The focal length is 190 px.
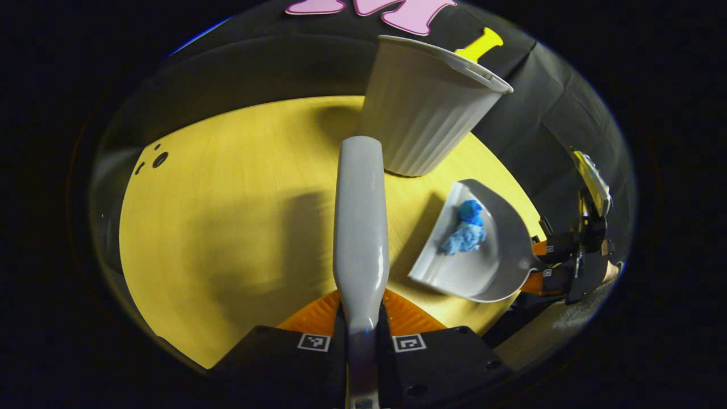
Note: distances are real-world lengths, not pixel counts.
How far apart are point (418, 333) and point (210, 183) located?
1.237ft

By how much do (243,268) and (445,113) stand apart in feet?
1.203

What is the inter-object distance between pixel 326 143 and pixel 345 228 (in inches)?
11.63

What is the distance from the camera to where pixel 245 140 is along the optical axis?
304mm

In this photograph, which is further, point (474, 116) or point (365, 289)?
point (474, 116)

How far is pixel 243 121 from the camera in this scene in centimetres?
32.4

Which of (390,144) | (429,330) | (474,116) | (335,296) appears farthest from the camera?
(390,144)

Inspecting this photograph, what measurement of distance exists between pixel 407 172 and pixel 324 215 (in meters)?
0.180

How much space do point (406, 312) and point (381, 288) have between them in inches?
1.07

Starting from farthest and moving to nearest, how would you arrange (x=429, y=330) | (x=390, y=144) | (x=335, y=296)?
(x=390, y=144), (x=335, y=296), (x=429, y=330)

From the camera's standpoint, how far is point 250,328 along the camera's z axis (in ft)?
0.533

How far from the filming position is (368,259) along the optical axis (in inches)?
4.16

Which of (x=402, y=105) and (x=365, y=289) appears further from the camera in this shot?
(x=402, y=105)

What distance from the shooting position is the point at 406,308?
10.3 cm

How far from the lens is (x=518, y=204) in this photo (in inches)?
17.27

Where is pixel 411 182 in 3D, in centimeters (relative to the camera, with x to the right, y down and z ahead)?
(9.9, -5.8, 35.7)

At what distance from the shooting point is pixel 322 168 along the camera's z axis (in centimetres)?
31.8

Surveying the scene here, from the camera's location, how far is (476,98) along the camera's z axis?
152 millimetres

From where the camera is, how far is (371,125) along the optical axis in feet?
0.907

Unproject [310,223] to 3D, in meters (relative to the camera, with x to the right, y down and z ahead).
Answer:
(-0.079, 0.027, 0.265)

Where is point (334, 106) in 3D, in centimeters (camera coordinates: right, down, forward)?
(-7.7, -31.0, 41.5)

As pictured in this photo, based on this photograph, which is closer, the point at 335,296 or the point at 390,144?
the point at 335,296

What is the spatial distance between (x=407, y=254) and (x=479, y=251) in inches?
6.14
